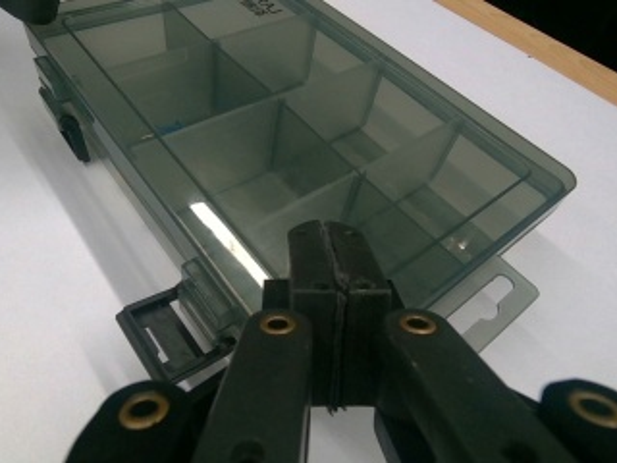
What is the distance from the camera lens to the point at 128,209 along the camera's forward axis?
17.5 centimetres

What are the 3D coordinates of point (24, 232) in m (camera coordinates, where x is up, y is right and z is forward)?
(0.000, -0.114, 0.160)

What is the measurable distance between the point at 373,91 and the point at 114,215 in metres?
0.135

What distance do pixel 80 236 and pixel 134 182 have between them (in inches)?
1.81

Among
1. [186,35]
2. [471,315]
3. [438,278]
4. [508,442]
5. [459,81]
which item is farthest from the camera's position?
[459,81]

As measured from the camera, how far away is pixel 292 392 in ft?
0.184

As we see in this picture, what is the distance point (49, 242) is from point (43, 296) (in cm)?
2.4

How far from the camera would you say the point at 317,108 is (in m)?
0.190

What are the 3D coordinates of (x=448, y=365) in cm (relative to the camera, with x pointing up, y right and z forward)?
(-2.0, 2.0, 6.2)

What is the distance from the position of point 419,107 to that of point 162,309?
0.474ft

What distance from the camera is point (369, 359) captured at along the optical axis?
0.265 feet

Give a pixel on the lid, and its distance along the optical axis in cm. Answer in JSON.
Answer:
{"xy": [282, 124], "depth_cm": 17.4}

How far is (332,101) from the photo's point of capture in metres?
0.194

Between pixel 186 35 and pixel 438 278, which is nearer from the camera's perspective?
pixel 438 278

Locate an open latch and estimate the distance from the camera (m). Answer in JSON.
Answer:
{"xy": [166, 338], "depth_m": 0.117}

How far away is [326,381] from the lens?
0.269ft

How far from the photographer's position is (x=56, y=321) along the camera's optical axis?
0.463 feet

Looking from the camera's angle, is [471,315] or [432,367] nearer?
[432,367]

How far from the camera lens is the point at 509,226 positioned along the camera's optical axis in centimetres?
14.2
